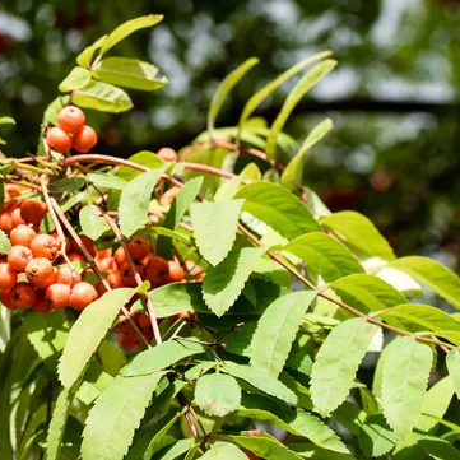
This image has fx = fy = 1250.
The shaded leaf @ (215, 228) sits 49 cm from the camera.
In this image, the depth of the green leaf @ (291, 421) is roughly 46 cm.
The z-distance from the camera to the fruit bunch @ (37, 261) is 49 cm.
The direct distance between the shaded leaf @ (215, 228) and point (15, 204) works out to 10 cm.
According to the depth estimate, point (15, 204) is 54 cm from the camera.
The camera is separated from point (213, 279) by 48 cm.
